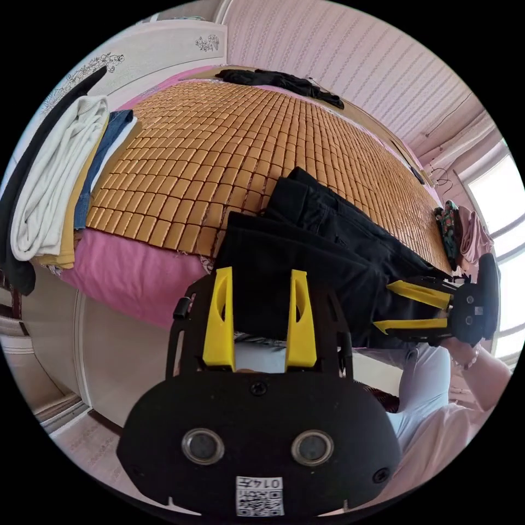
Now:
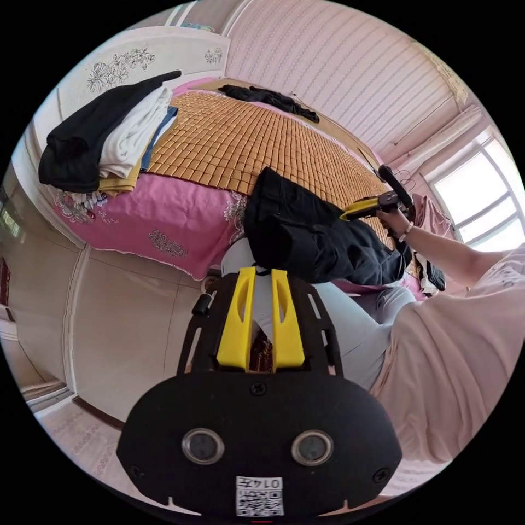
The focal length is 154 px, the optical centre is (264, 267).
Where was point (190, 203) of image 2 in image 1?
[138, 288]
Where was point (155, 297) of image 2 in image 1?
[157, 331]
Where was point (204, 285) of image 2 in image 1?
hidden
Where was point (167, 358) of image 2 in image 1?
hidden
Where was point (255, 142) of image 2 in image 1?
[256, 139]
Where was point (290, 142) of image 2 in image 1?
[313, 134]
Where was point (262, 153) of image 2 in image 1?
[266, 158]
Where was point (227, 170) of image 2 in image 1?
[197, 207]
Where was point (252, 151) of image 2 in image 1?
[250, 155]
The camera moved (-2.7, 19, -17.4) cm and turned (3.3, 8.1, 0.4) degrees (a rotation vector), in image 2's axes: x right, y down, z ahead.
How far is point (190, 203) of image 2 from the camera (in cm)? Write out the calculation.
Match in image 1: (138, 288)
Lens distortion: too large to triangulate
Depth ≈ 31.9 cm
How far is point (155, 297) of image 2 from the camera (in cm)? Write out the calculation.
Match in image 1: (157, 331)
Lens distortion: too large to triangulate
Depth ≈ 68.0 cm
